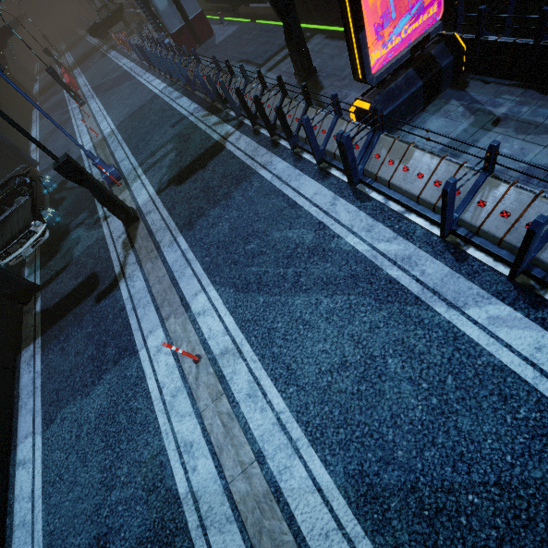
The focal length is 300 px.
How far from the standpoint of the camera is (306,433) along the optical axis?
446cm

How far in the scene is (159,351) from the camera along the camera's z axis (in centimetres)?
654

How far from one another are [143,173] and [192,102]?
4.30 meters

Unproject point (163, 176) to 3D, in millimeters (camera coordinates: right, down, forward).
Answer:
(-3958, -3500, 10728)

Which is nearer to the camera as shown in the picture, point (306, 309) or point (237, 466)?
point (237, 466)

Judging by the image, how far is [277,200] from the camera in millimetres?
7473

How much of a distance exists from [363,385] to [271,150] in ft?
23.0

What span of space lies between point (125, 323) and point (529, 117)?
32.3 ft

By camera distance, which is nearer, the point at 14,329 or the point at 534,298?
the point at 534,298

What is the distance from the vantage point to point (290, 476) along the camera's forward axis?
4263 mm

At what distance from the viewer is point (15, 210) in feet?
34.0

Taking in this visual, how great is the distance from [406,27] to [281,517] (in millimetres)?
12680

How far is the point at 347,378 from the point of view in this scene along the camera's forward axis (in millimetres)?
4616

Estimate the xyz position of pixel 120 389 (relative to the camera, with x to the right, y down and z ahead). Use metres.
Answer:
(-3.30, 2.50, 6.45)

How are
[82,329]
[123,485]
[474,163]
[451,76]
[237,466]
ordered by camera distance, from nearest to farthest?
[237,466] < [123,485] < [474,163] < [451,76] < [82,329]

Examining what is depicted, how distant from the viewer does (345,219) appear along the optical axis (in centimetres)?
627

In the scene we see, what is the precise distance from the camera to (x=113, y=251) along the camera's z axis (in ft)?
31.1

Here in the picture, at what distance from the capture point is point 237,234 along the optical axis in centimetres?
747

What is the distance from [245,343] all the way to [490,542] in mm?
4210

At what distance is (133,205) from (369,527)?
10679mm

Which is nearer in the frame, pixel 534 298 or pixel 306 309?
pixel 534 298

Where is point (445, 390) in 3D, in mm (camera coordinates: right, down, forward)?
(2373, 1608, 4001)

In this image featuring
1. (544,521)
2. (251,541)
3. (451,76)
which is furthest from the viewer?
(451,76)
